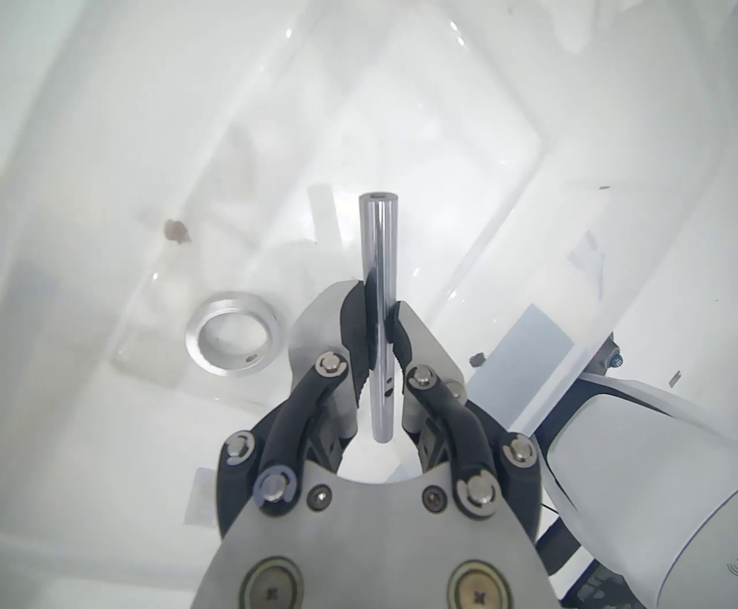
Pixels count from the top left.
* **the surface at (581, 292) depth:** 0.26 metres
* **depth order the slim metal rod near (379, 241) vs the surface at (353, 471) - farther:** the surface at (353, 471)
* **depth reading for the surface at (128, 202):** 0.13 metres
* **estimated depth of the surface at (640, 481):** 0.29 metres
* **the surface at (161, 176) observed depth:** 0.13 metres
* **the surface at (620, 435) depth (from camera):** 0.34 metres
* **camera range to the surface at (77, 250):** 0.13 metres
